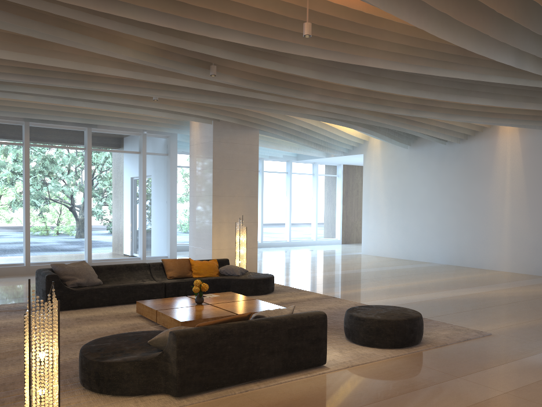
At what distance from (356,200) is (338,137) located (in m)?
7.14

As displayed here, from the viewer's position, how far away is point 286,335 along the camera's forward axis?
16.2 feet

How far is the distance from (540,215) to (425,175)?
3.79 m

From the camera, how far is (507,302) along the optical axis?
29.3ft

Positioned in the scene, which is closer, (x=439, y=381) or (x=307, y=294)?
(x=439, y=381)

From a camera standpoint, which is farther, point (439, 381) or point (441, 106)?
point (441, 106)

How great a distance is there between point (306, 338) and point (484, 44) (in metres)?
4.07

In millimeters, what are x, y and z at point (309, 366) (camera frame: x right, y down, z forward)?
(391, 1636, 5097)

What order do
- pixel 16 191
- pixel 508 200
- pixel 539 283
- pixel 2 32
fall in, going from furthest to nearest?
pixel 508 200 > pixel 16 191 > pixel 539 283 > pixel 2 32

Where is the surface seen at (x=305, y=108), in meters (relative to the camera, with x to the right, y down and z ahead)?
(0.69, -1.88, 10.21)

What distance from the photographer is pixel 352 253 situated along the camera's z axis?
60.0 ft

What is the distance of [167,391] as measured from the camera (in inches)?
173

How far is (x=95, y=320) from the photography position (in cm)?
730

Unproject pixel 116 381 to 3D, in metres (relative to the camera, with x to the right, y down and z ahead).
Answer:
(-1.32, 1.52, 4.38)

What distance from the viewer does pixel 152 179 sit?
1390 centimetres

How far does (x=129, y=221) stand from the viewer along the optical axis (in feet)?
44.5

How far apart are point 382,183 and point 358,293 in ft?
26.1

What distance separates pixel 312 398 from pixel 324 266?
9.83 meters

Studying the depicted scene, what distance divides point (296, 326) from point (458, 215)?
10.9 meters

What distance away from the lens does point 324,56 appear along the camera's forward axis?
21.2ft

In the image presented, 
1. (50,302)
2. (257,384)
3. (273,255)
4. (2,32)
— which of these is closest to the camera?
(50,302)

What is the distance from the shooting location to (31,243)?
483 inches

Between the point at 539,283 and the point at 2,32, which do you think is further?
the point at 539,283
